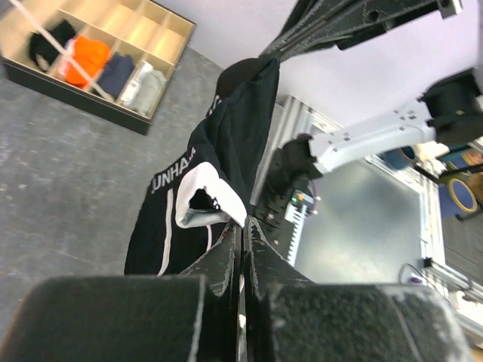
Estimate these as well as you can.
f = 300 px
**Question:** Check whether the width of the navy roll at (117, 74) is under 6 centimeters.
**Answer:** yes

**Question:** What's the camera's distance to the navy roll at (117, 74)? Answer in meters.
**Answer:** 0.553 meters.

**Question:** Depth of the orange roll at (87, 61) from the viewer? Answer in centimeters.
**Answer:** 52.9 centimeters or so.

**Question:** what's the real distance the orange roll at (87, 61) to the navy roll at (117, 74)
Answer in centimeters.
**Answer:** 5.3 centimeters or so.

